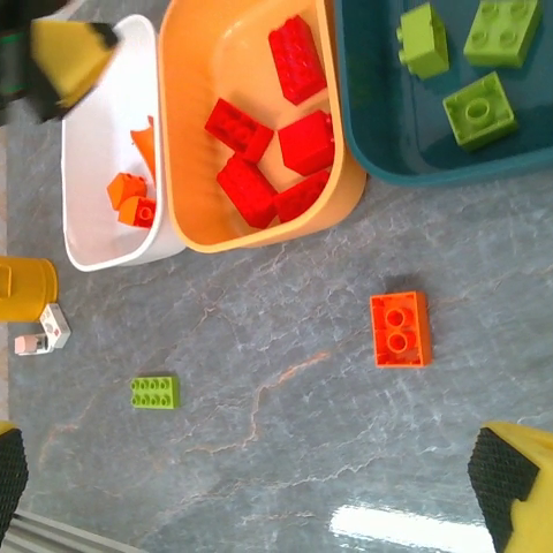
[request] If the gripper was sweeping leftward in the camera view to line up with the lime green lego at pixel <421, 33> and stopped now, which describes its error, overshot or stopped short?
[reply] overshot
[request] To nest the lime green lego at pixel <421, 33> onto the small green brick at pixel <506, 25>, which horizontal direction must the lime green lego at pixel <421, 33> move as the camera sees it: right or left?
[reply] right
